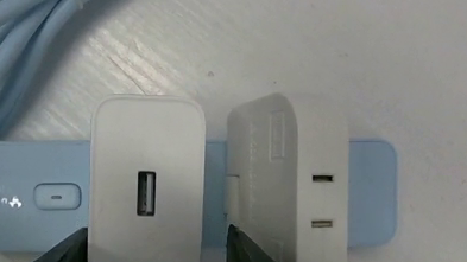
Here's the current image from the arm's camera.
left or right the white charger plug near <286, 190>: right
